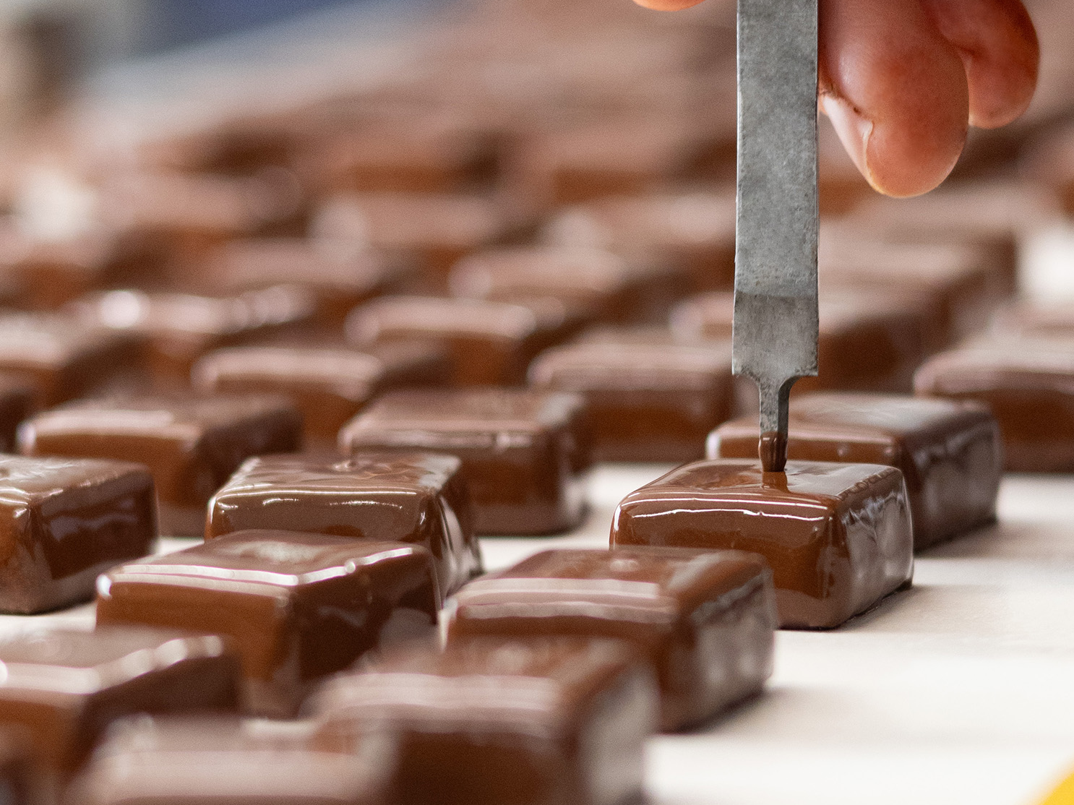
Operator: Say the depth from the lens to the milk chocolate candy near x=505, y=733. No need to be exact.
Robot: Maybe 30 centimetres.
